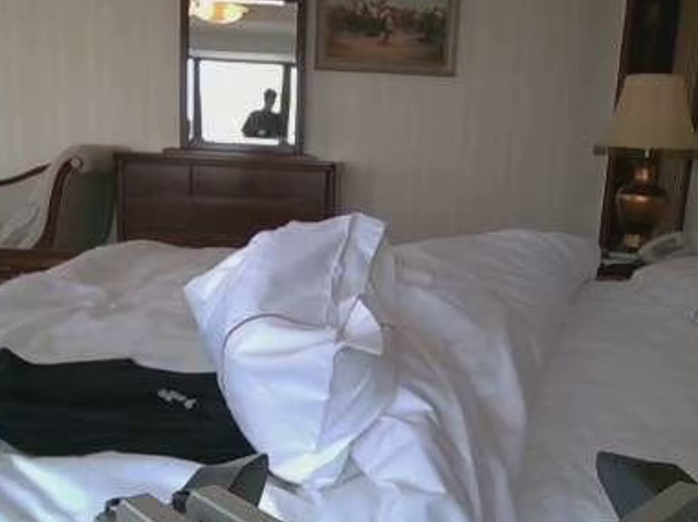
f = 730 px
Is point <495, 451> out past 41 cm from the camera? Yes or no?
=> Yes.
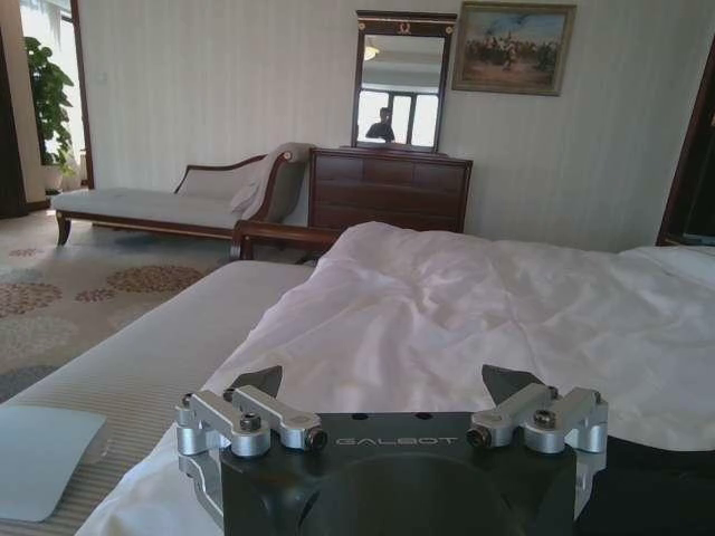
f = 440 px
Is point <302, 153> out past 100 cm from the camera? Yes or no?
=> Yes.
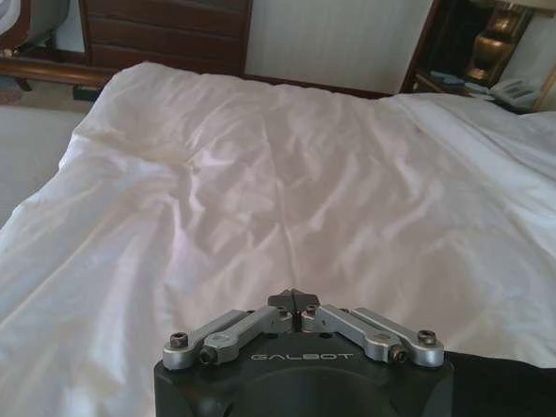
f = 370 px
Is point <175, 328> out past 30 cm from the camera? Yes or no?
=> Yes.
